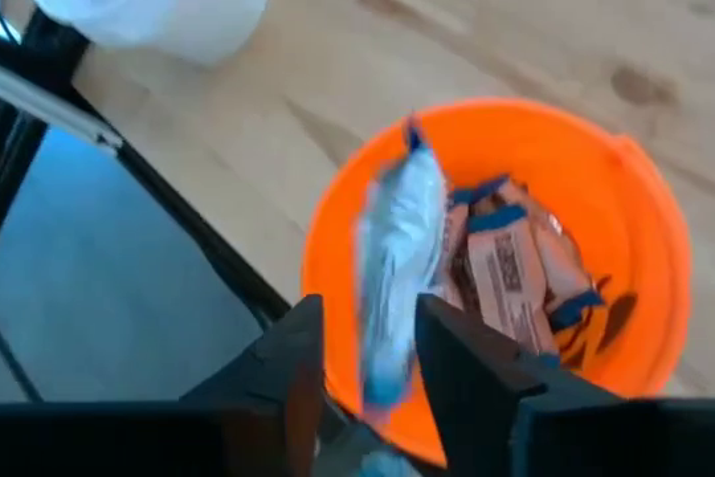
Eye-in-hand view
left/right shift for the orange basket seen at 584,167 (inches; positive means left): -3.6
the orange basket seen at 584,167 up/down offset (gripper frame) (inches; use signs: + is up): 0.9
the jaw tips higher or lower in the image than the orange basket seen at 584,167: lower
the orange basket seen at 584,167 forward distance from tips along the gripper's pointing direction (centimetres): 7.7
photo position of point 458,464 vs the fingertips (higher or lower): lower
